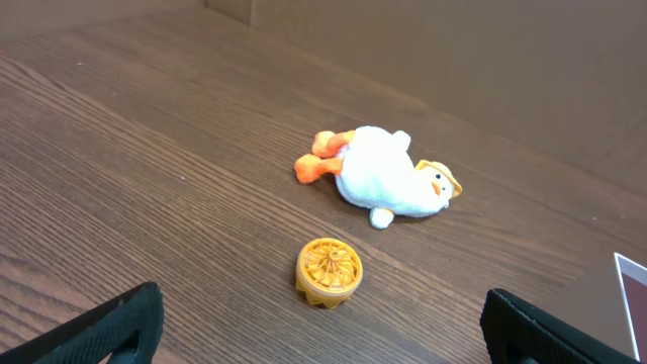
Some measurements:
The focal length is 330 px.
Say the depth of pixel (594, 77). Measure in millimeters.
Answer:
About 473 mm.
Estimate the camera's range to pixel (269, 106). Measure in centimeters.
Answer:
About 44.7 cm.
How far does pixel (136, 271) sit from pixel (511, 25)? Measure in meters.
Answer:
About 0.563 m.
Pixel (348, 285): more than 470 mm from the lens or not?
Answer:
No.
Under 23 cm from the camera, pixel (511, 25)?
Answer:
No.
